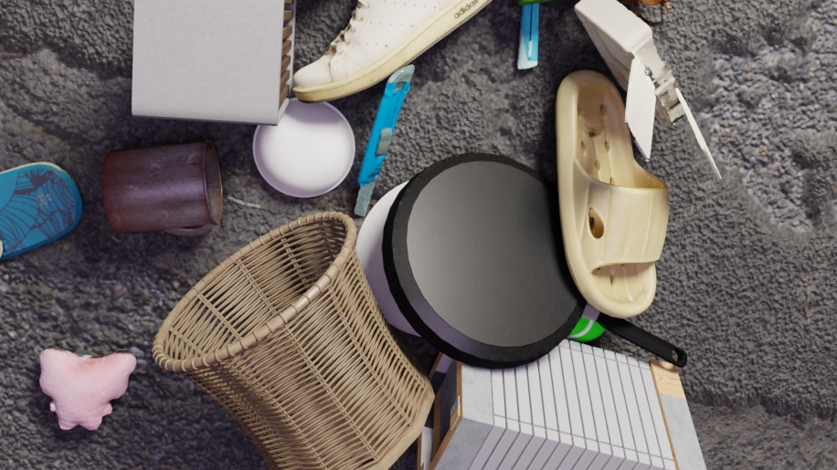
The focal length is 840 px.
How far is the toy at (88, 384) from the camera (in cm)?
91.1
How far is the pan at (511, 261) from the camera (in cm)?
86.3
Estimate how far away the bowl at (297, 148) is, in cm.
88.6
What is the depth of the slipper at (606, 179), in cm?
85.1
